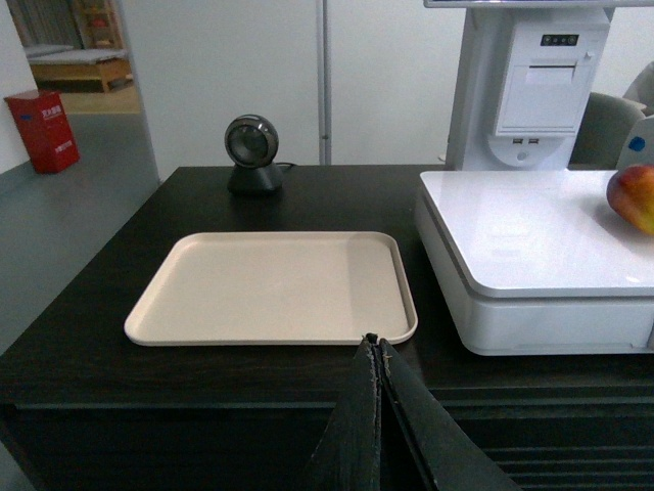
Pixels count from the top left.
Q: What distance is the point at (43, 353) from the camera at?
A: approximately 16.0in
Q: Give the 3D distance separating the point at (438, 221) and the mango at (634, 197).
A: approximately 7.6in
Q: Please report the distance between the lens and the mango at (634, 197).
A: approximately 16.1in
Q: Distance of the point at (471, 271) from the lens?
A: approximately 14.3in
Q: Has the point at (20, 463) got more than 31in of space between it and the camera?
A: no
